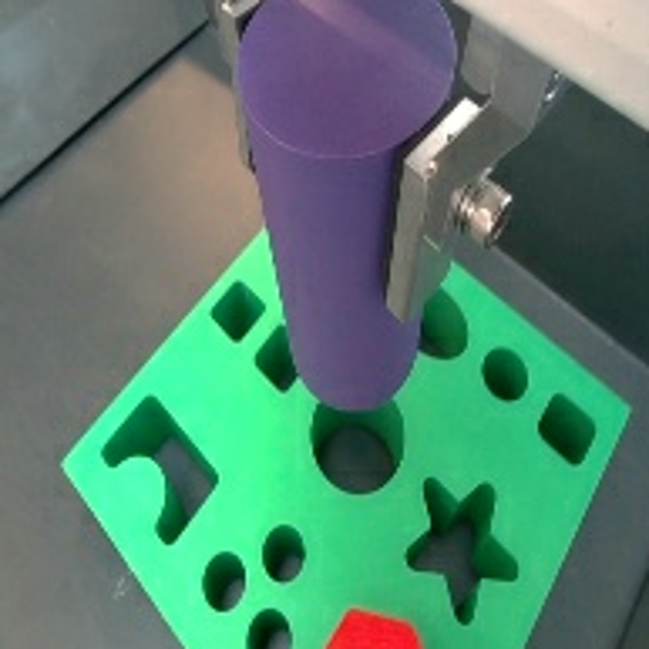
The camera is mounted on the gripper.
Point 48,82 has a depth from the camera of 45 cm.
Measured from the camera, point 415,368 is 31 cm away.
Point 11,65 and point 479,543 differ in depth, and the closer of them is point 479,543.
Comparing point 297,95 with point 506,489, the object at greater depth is point 506,489.
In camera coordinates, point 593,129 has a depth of 31 cm.
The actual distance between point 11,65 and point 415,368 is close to 39 cm.
